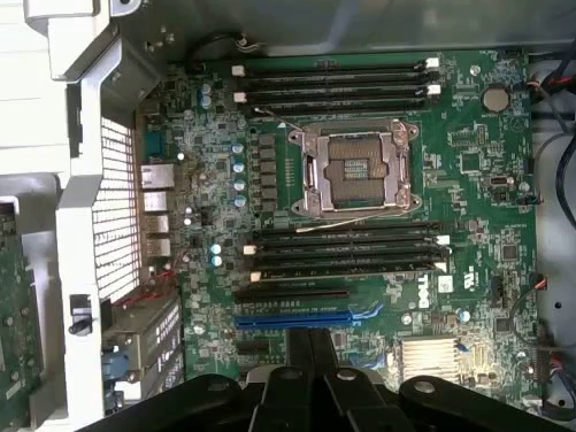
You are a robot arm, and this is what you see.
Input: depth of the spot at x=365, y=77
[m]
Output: 0.352 m
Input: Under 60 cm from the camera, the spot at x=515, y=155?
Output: Yes
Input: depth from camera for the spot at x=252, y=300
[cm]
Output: 35.4 cm
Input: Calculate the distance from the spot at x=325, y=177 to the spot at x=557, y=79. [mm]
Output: 188 mm
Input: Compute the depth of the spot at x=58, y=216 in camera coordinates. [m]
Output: 0.204 m
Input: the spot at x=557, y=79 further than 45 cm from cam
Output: No
